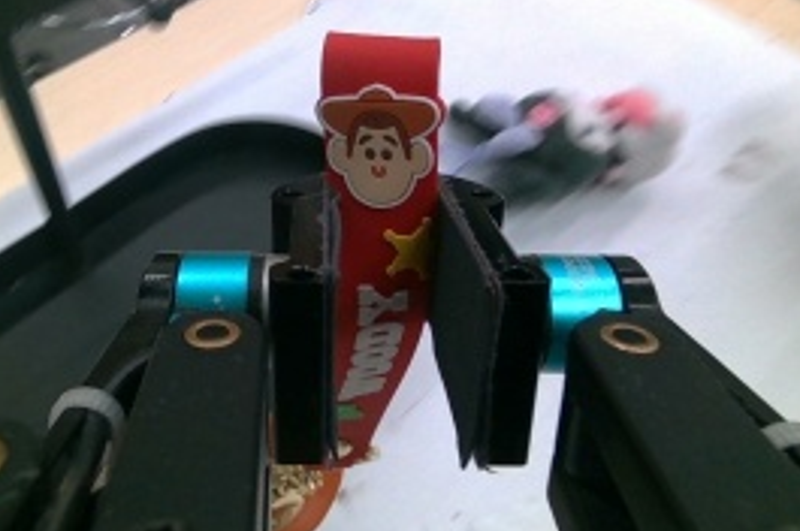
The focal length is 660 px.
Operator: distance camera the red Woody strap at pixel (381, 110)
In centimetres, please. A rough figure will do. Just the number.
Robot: 8
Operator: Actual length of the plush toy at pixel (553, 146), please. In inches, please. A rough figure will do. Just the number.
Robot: 5
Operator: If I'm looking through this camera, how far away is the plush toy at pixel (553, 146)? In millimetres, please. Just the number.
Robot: 367
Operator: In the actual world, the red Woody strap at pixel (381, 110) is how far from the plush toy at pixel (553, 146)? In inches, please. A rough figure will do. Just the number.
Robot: 12
